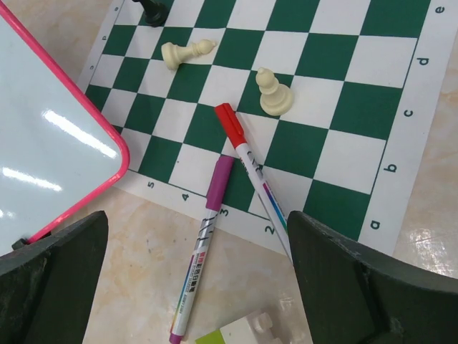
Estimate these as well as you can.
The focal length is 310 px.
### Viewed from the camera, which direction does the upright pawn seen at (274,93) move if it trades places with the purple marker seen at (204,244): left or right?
left

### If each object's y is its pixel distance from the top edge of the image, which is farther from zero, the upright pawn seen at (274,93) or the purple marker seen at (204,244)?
the purple marker

